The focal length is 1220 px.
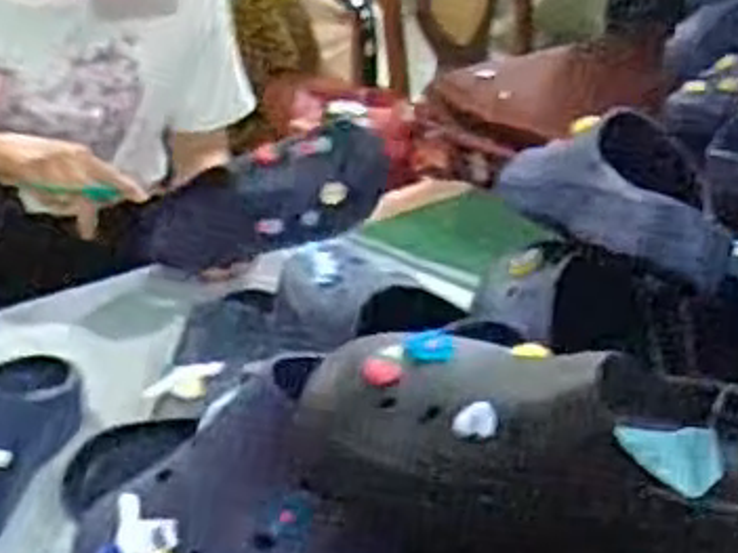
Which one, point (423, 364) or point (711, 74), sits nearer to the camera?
point (423, 364)

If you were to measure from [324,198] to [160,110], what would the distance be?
363mm

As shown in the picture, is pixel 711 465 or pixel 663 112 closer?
pixel 711 465

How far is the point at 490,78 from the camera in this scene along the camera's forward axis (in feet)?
4.56

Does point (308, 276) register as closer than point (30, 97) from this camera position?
Yes

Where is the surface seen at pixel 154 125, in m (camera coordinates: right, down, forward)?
(-0.245, -0.174, 1.420)

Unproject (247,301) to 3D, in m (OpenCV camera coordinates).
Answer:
(-0.100, 0.021, 1.020)

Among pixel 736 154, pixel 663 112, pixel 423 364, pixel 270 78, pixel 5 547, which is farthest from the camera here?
pixel 270 78

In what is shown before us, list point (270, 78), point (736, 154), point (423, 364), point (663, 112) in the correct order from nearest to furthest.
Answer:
point (423, 364) < point (736, 154) < point (663, 112) < point (270, 78)

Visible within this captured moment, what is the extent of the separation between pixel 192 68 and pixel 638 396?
0.84 m

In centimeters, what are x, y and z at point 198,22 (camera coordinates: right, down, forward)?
(-19.0, -28.5, 137.8)

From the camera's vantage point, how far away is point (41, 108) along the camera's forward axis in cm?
127.1

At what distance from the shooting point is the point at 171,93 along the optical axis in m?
1.43

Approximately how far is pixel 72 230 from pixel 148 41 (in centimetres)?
26.9

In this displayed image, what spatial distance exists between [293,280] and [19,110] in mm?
514

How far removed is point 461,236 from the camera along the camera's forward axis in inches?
48.03

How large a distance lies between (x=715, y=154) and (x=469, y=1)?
1.09 m

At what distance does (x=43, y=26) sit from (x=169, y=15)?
0.14 m

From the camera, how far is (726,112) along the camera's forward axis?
1192mm

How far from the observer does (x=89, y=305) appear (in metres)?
1.17

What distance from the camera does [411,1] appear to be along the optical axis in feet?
6.78

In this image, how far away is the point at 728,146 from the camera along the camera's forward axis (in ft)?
3.73

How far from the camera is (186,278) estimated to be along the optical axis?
1203 mm
